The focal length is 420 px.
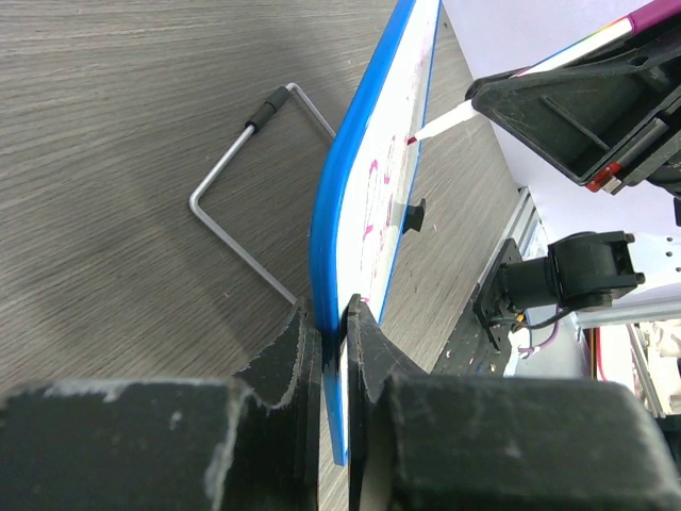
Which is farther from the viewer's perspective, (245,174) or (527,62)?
(527,62)

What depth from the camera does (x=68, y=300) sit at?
0.596 ft

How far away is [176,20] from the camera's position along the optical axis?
26.2 cm

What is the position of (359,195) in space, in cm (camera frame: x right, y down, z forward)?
(0.5, -1.7, 11.7)

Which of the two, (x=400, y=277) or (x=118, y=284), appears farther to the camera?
(x=400, y=277)

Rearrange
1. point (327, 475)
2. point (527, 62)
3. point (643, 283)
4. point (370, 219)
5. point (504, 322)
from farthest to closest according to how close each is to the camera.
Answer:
point (527, 62), point (504, 322), point (643, 283), point (327, 475), point (370, 219)

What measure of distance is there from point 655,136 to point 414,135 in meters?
0.131

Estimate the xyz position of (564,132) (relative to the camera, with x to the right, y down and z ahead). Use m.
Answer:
(0.128, -0.072, 0.238)

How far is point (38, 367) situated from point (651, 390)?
148.6 cm

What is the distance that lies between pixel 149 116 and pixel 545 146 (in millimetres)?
228

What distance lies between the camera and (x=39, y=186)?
0.184 m

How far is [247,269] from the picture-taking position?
0.258 meters

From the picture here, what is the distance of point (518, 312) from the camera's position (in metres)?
0.541

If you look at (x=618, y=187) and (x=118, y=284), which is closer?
(x=118, y=284)

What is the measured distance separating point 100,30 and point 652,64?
0.286m

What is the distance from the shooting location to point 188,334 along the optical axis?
0.720 ft

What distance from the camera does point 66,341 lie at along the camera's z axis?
17.7 cm

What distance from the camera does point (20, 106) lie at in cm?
18.6

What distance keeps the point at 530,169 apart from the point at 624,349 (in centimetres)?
57.9

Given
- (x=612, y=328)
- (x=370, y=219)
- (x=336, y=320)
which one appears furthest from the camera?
(x=612, y=328)

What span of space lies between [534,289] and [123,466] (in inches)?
21.48

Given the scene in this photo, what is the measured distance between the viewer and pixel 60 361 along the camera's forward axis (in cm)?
17.4

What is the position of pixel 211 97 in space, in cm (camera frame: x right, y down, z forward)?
(-8.4, -10.4, 26.8)
